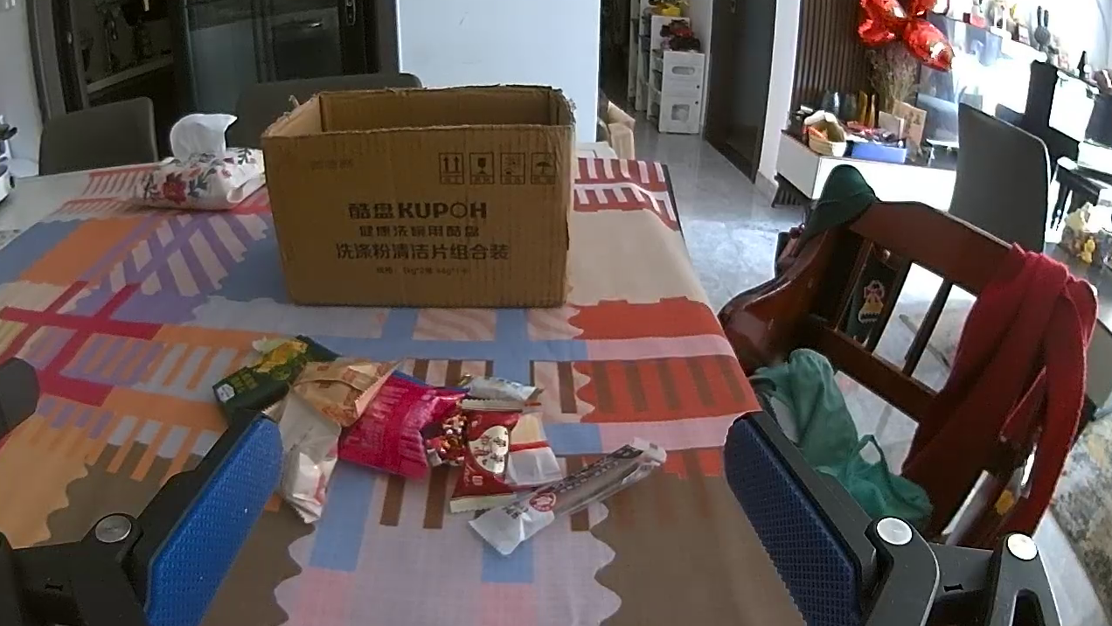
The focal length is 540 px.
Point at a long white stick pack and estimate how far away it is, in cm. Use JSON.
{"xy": [565, 494], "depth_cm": 25.2}
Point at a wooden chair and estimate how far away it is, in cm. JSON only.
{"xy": [886, 372], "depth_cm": 48.1}
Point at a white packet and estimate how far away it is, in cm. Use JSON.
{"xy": [307, 461], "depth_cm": 25.2}
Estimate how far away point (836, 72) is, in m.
2.195
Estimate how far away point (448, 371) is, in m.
0.366
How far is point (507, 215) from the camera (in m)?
0.392
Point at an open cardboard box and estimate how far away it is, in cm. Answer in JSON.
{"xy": [421, 211], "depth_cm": 39.1}
